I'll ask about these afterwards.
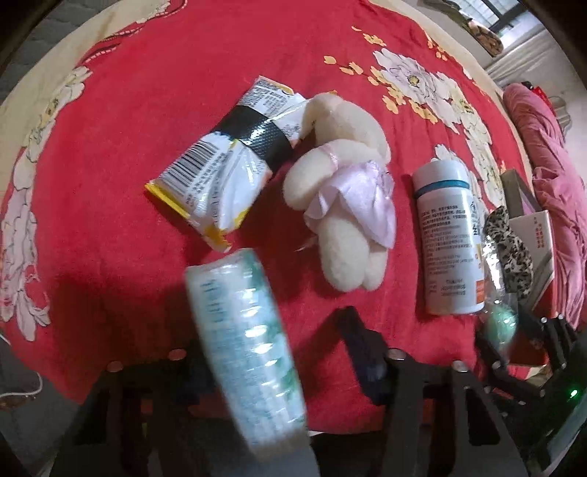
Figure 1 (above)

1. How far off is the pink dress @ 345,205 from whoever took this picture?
8.1 cm.
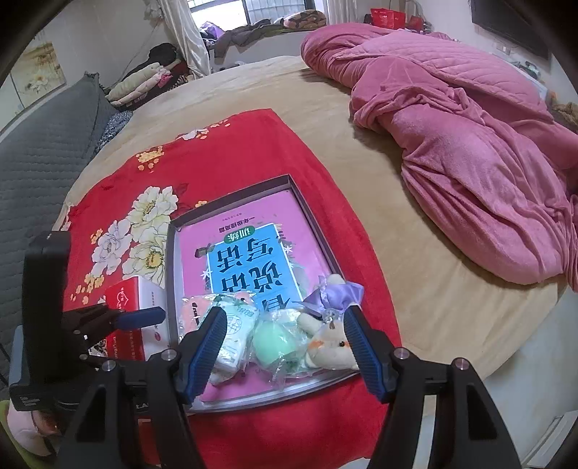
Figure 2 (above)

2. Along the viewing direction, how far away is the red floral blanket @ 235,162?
44.6 cm.
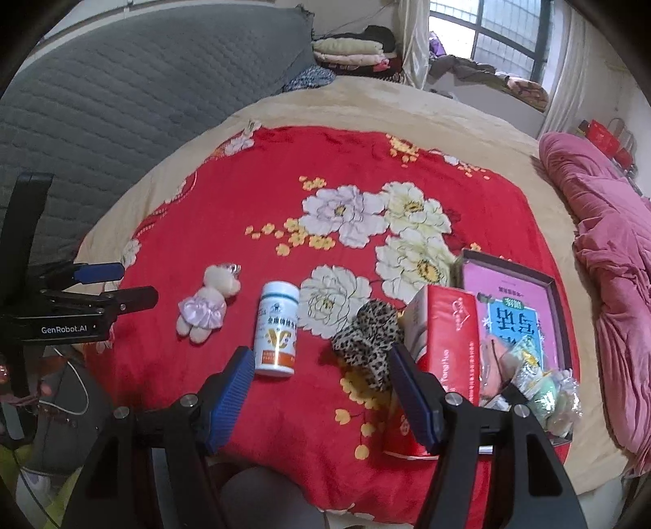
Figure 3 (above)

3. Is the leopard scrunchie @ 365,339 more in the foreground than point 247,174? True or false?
True.
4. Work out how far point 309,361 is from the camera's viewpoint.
28.9 cm.
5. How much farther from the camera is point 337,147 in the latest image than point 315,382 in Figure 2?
35.9 cm.
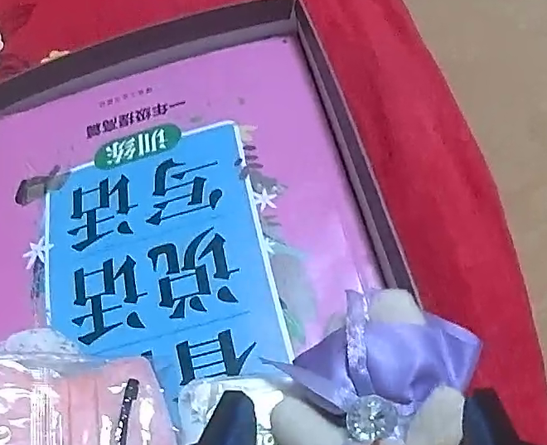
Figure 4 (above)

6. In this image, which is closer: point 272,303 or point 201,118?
Point 272,303.
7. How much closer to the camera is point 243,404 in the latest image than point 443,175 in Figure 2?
13.7 cm.
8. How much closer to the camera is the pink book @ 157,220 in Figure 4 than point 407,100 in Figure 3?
71.6 cm.
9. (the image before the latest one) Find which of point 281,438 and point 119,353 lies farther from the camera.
Point 119,353.
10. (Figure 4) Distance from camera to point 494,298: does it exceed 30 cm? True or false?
False.
